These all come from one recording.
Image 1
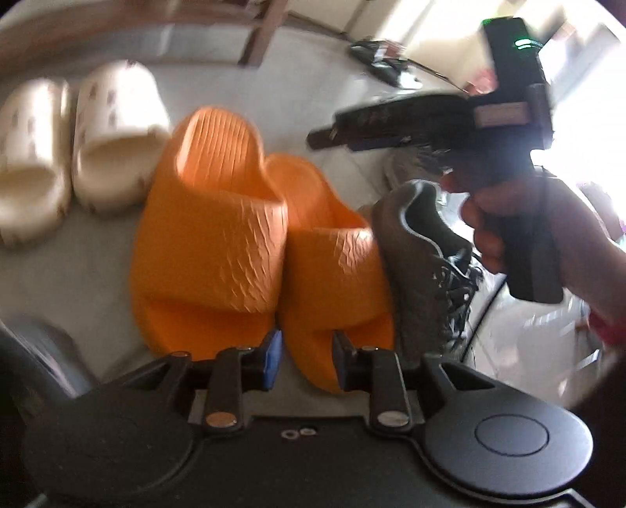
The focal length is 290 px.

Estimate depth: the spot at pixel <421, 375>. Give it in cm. 8.5 cm.
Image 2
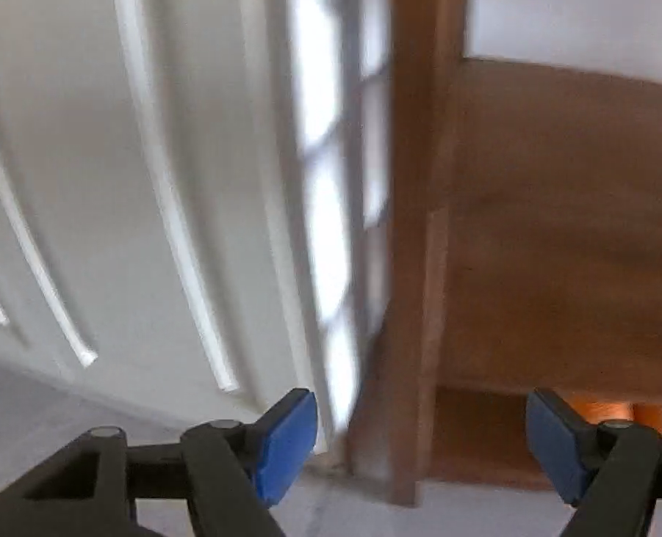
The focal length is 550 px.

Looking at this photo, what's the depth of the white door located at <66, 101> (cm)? 40.8 cm.
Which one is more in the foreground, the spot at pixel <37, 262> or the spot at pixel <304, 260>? The spot at pixel <304, 260>.
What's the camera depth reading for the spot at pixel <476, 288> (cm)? 51.9 cm.
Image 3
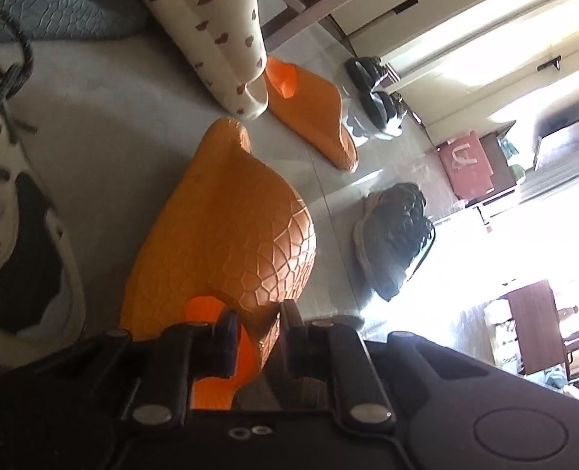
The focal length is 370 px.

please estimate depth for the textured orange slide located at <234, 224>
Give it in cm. 15.4 cm.
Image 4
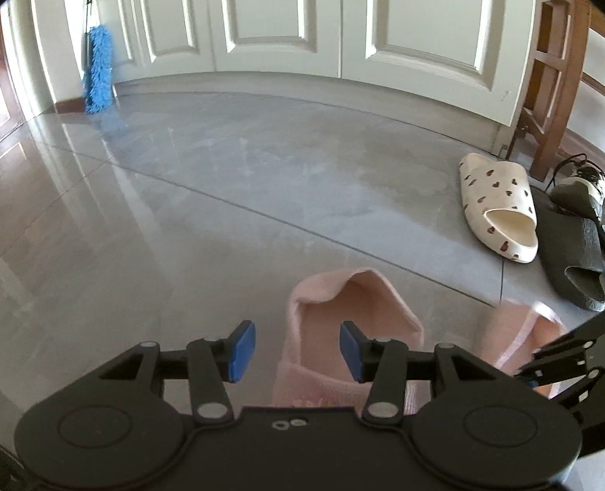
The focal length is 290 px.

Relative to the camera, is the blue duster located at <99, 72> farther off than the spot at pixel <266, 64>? Yes.
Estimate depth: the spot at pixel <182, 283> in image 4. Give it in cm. 30.0 cm.
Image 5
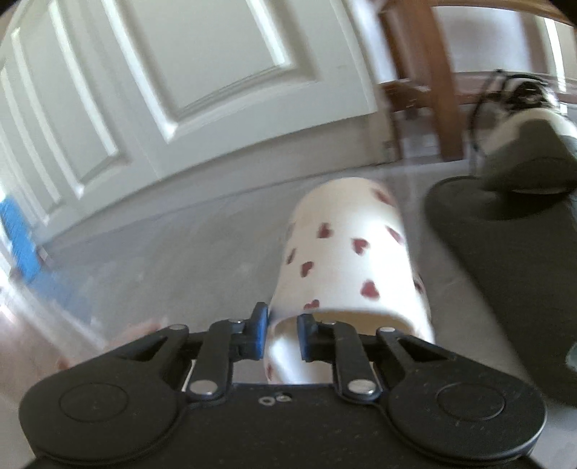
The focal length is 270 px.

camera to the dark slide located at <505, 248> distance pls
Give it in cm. 13.2 cm.
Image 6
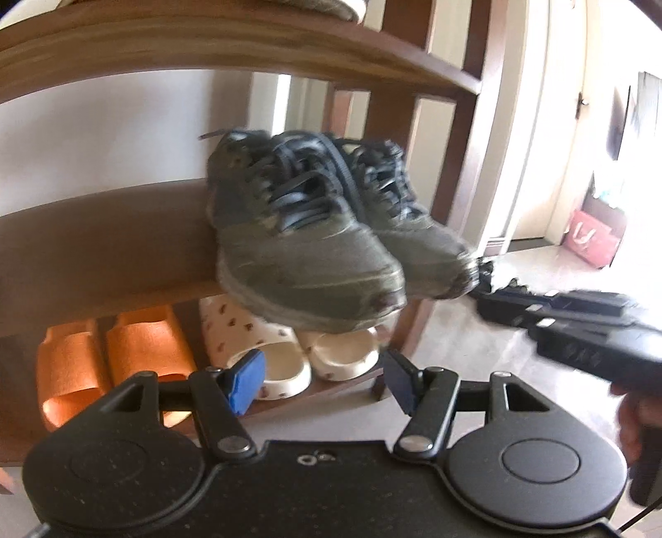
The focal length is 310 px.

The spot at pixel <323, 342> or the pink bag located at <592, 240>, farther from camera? The pink bag located at <592, 240>.
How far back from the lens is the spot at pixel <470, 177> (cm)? 30.3 cm.
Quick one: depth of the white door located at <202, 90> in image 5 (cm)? 35.3 cm.
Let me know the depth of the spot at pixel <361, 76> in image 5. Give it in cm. 29.5 cm.
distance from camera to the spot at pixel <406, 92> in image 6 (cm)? 33.6 cm.
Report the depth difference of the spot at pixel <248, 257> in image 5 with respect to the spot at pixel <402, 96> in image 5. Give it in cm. -12.3 cm.
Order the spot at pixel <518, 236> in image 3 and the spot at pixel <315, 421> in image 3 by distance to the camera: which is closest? The spot at pixel <315, 421> in image 3.
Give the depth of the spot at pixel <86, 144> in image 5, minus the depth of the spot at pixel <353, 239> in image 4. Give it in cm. 11.5 cm.
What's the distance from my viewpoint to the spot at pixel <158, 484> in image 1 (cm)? 3.7 cm.
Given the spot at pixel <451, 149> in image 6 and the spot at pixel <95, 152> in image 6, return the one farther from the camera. The spot at pixel <95, 152> in image 6.
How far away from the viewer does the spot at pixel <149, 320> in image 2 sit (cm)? 55.0 cm.
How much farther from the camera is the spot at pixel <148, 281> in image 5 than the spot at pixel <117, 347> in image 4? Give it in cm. 11.4 cm.
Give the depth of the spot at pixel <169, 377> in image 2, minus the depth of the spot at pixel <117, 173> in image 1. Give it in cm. 42.8 cm.
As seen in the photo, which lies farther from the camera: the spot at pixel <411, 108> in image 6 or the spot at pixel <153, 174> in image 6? The spot at pixel <153, 174> in image 6.
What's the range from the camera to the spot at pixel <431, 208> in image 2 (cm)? 36.2 cm.
